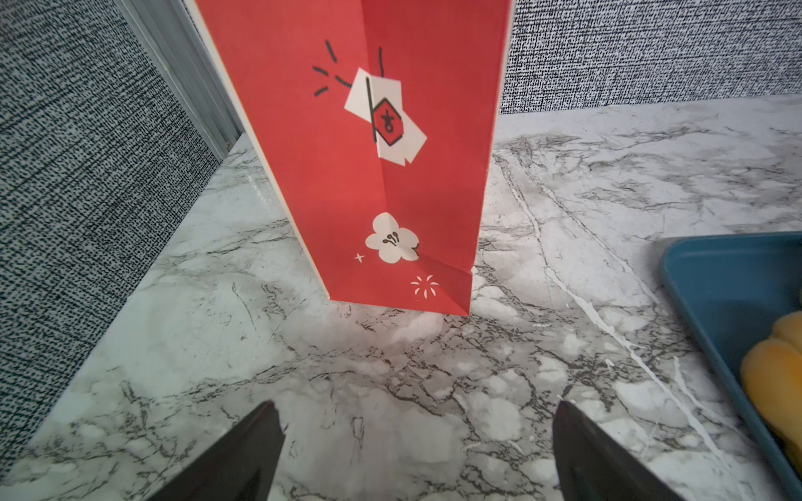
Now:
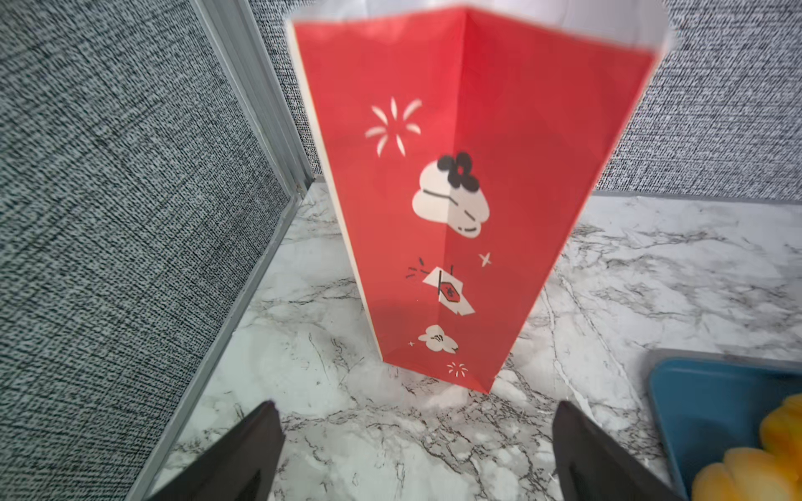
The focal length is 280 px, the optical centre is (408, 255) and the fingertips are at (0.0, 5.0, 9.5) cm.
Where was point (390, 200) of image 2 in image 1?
out of view
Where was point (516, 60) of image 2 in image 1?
out of view
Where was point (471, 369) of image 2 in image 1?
[442, 282]
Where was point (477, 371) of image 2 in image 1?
[449, 282]
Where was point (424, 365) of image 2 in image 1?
[382, 293]
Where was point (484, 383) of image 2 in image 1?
[461, 300]
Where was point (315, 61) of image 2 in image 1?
out of view
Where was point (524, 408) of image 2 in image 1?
[515, 325]
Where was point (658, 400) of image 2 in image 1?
[678, 286]
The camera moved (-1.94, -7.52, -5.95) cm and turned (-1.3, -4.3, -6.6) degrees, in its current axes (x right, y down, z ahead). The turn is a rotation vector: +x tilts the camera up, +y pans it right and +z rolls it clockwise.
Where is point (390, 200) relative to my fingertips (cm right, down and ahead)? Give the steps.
In image 1: out of view, so can't triangulate
Depth by eye ≈ 11.9 cm
Right of the camera = (x - centre x) · depth / focal length = (390 - 408) · 11.9 / 280 = -0.8 cm
Down from the camera = (y - centre y) · depth / focal length = (200 - 255) · 11.9 / 280 = -2.3 cm
Offset = (right, down, depth) - fingertips = (-0.8, -2.3, 11.9) - (0.0, 5.0, 9.5) = (-0.8, -7.3, 2.4) cm
Would closing now pinch that exact spot? no
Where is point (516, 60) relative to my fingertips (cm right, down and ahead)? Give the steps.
In image 1: out of view, so can't triangulate
Depth by eye ≈ 7.6 cm
Right of the camera ≈ 2.9 cm
Down from the camera ≈ -5.0 cm
Offset = (right, down, depth) - fingertips = (2.9, -5.0, 7.6) - (0.0, 5.0, 9.5) = (2.9, -10.0, -1.9) cm
Would closing now pinch that exact spot? no
